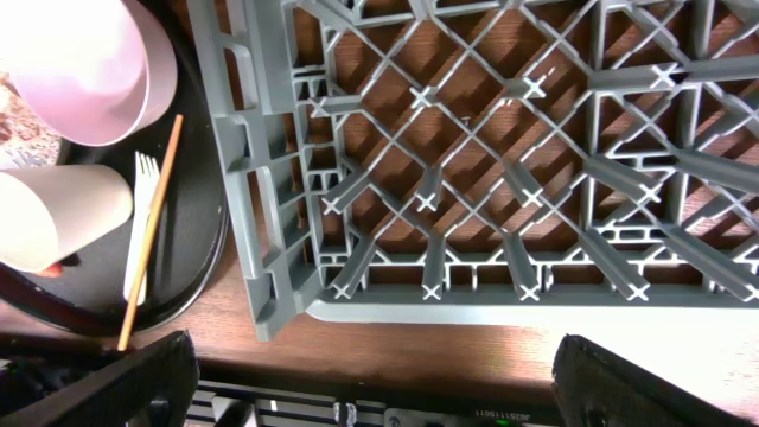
Question: Would the round black tray at 75,301 remain out ahead of the end effector after it moves 20 centimetres forward?
Answer: Yes.

Question: can u tell if the round black tray at 75,301 is left or right of gripper
Answer: Left.

Question: Whether the fork at 146,165 is to the gripper's right.
Answer: No.

Question: The fork at 146,165 — how far ahead of the fingertips along the approach axis? No need to be exact. Write numbers in words.
Answer: Twenty-four centimetres.

